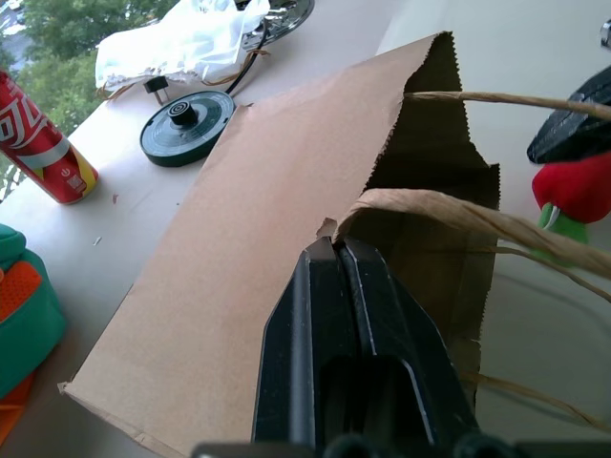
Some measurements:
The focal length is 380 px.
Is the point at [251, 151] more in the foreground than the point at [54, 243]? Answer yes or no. Yes.
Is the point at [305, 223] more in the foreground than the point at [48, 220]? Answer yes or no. Yes.
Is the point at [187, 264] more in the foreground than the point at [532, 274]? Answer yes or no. Yes.
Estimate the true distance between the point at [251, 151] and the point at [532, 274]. ~18.7 cm.
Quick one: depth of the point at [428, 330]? ~6.4 cm.
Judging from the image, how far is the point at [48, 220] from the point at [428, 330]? ~45.5 cm.
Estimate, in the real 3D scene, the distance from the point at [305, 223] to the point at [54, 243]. ~35.2 cm.
